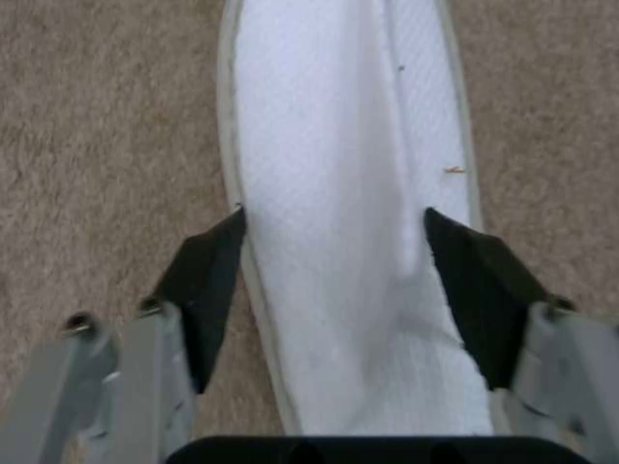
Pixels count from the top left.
Give me the range from the camera to the white slipper located at x=335, y=161. around 5.4 inches
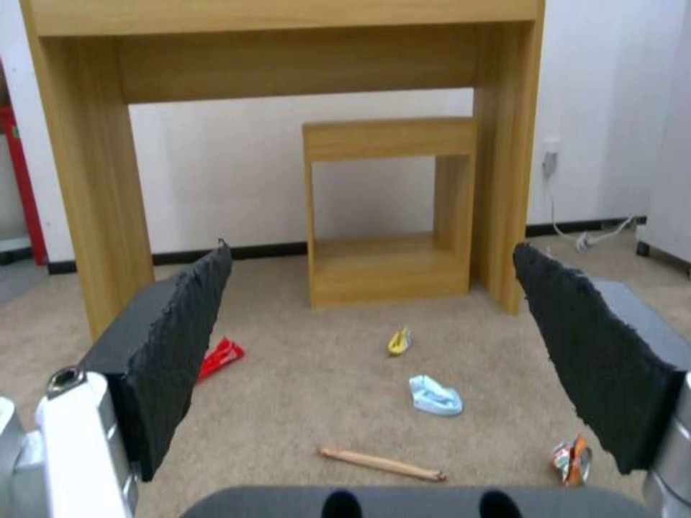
Give me the range from the camera to the can located at x=571, y=460. around 24.5 inches
